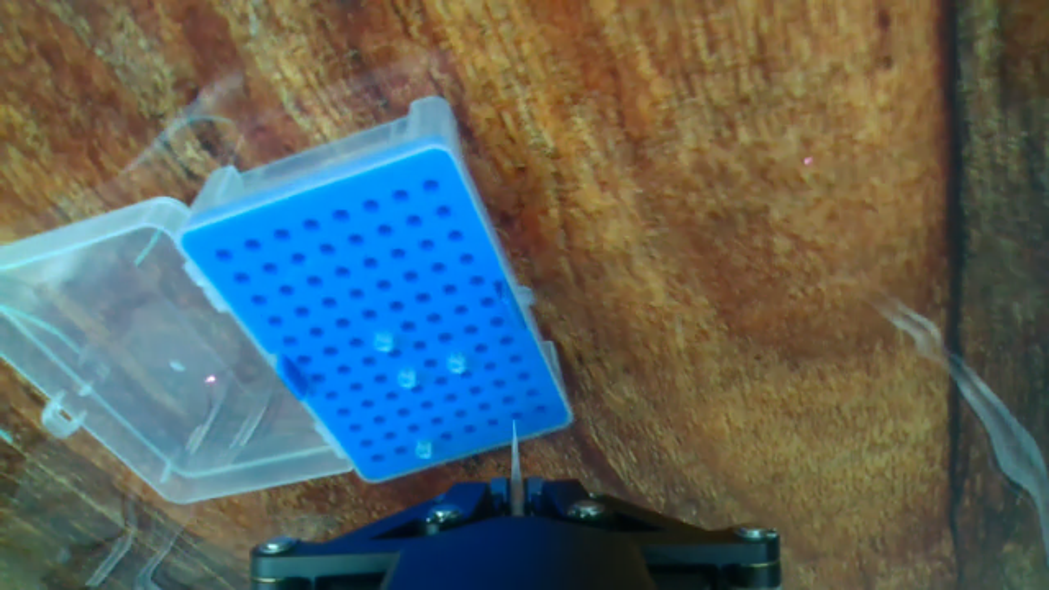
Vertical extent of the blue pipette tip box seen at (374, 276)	0.035m.
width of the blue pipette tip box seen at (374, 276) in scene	0.081m.
